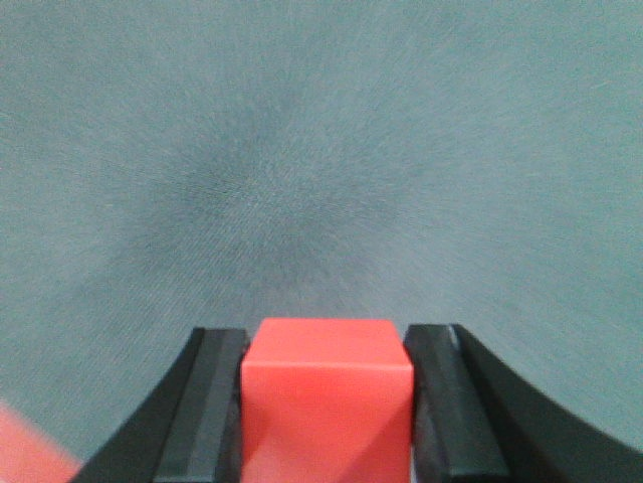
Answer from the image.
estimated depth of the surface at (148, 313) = 27.9 cm.
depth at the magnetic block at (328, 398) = 10.0 cm.
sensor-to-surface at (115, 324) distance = 27.6 cm.
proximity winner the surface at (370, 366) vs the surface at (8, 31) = The surface at (370, 366).
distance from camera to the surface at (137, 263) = 28.8 cm.
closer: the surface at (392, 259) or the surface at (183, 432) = The surface at (183, 432).
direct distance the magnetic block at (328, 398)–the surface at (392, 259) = 20.1 cm.
